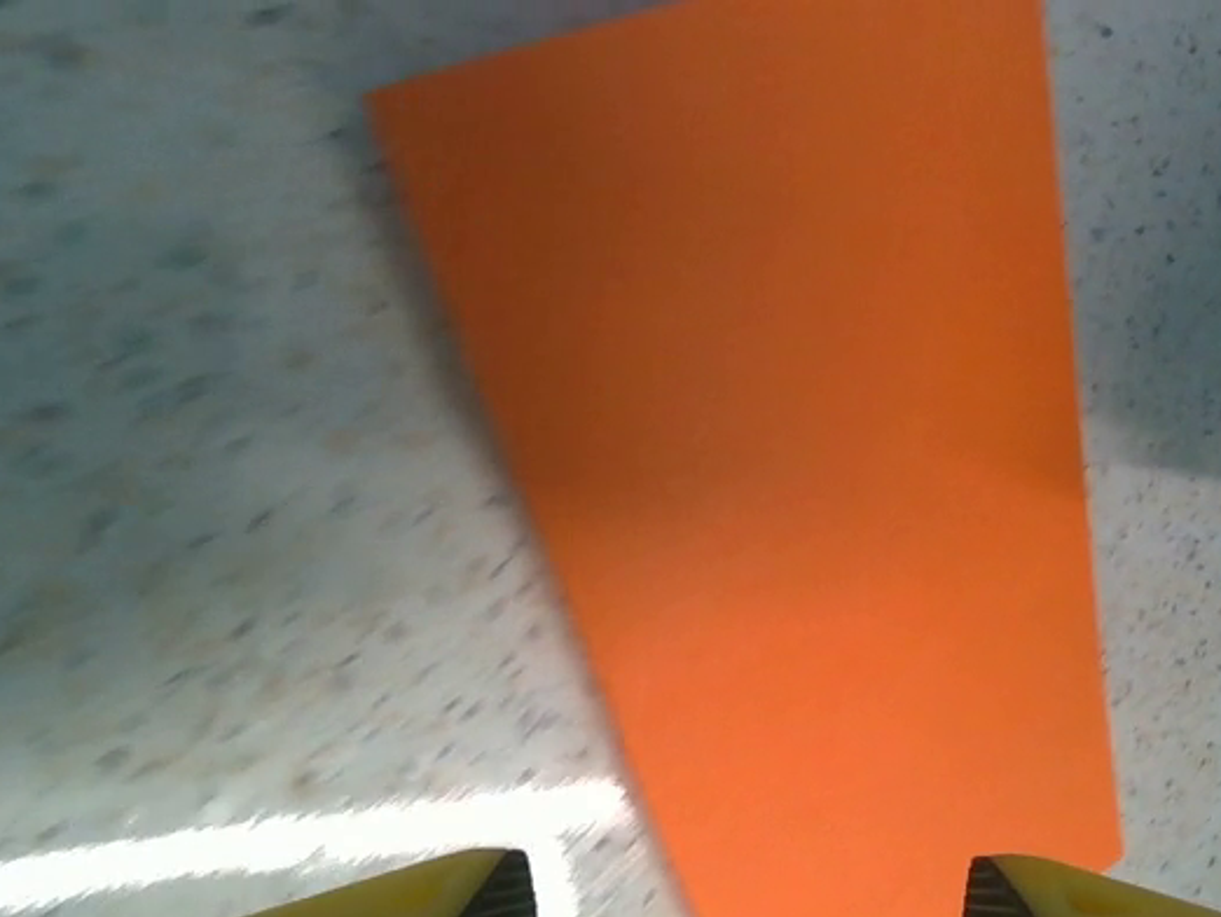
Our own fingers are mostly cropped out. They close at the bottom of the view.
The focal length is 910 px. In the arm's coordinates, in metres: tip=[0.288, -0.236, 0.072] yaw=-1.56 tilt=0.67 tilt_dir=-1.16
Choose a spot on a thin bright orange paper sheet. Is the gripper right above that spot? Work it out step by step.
Thin bright orange paper sheet: pixel (744, 246)
Spot straight below the gripper: (518, 704)
Gap right in the picture ≈ 0.040 m
Gap up in the picture ≈ 0.071 m
Picture right, in the arm's axes = (cos(yaw), sin(yaw)) = (cos(-1.56), sin(-1.56)) = (0.011, -1.000)
Picture up, in the arm's axes = (-sin(yaw), cos(yaw)) = (1.000, 0.011)
Move = gap right × picture right + gap up × picture up = 0.040 × (0.011, -1.000) + 0.071 × (1.000, 0.011) = (0.071, -0.039) m
Target = tip + move = (0.288, -0.236) + (0.071, -0.039) = (0.359, -0.275) m
Distance to move = √(0.071² + (-0.039)²) = 0.081 m
Lined up (within 0.02 m)? 0.081 ≥ 0.02, so no
